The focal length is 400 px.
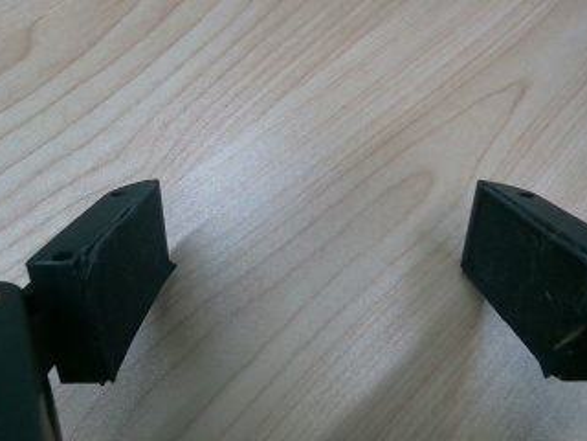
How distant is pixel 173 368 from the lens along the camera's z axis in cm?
9.7

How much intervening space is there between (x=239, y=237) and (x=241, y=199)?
0.039 ft

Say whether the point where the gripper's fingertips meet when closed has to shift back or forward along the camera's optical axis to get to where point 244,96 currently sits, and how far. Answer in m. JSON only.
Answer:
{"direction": "forward", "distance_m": 0.021}

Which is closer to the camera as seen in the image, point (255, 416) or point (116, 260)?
point (116, 260)

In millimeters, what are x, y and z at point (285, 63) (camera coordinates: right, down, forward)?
(-3, -53, 134)

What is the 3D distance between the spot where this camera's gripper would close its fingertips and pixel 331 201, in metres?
0.01

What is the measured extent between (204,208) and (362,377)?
61 mm

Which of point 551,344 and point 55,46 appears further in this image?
point 55,46

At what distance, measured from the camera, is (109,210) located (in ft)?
0.26

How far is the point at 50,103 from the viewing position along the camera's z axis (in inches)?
4.91

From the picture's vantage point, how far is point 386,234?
0.367 ft

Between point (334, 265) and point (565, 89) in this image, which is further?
point (565, 89)

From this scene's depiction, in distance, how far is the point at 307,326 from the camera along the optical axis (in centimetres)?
10.2

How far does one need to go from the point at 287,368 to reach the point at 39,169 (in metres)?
0.09

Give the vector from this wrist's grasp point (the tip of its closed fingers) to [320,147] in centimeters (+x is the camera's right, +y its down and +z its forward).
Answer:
(0.4, -1.8, 1.4)

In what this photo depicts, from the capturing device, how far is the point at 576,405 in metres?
0.10

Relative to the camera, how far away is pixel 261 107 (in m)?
0.13

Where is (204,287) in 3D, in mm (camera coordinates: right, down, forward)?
(-23, 18, 105)

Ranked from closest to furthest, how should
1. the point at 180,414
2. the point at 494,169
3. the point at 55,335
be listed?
the point at 55,335 < the point at 180,414 < the point at 494,169

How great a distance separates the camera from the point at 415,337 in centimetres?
10.1

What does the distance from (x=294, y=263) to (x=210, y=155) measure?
42mm

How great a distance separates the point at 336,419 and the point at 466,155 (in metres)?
0.09

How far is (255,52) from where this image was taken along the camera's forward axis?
5.32 inches

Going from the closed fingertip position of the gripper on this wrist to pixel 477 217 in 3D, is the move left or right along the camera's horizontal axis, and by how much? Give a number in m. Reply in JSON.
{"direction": "right", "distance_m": 0.039}

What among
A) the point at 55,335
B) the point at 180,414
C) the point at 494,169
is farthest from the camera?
the point at 494,169

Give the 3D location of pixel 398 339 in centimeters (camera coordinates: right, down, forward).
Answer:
(2.7, 3.0, 10.1)

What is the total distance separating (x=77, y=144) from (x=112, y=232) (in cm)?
6.2
